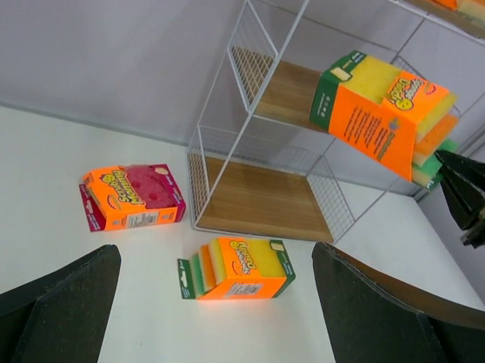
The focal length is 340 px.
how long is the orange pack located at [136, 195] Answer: I make the orange pack located at [136, 195] about 6.1 in.
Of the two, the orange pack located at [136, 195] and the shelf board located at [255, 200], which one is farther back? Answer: The shelf board, it's more distant.
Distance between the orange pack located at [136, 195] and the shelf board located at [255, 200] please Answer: approx 9.9 in
